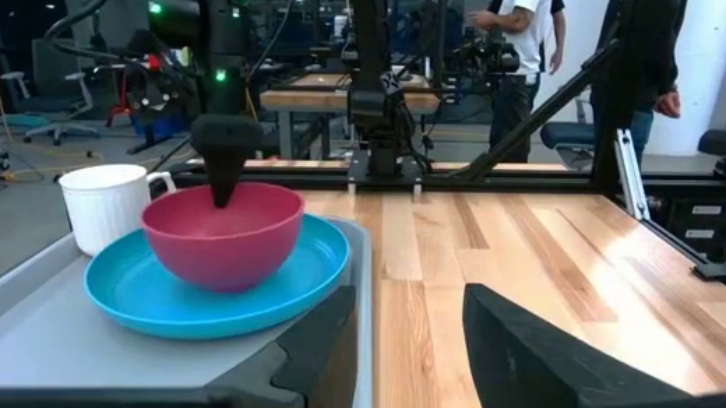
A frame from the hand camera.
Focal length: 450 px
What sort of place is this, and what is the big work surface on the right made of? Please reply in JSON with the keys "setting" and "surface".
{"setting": "robotics lab or workshop", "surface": "light wood"}
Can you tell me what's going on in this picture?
A robot arm reaches into a reddish-pink bowl on a blue plate, next to a white mug on a grey tray, with a wooden tabletop alongside and people standing in the background.
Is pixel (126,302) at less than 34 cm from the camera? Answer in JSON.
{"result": false}
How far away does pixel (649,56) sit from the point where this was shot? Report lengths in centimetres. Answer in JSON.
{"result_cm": 70.2}
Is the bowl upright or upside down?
Upright
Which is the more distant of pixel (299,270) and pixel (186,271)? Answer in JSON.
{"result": "pixel (299,270)"}
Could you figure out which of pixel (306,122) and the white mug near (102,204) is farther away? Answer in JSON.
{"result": "pixel (306,122)"}
